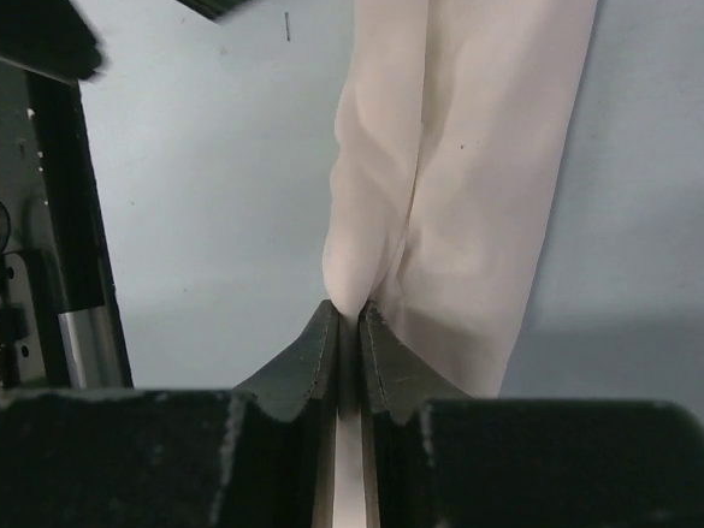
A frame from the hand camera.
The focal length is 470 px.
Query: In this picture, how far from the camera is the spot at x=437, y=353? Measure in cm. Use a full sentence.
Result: The spot at x=437, y=353 is at a depth of 13.7 cm.
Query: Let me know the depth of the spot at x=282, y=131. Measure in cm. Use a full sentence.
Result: The spot at x=282, y=131 lies at roughly 16.6 cm from the camera.
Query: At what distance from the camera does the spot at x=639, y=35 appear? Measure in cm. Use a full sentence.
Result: Relative to the camera, the spot at x=639, y=35 sits at a depth of 11.4 cm.
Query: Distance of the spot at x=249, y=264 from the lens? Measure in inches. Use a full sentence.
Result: The distance between the lens and the spot at x=249, y=264 is 7.0 in.
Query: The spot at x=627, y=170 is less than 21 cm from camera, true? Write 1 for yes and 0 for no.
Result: 1
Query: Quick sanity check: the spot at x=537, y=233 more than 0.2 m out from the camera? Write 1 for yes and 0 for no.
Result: 0
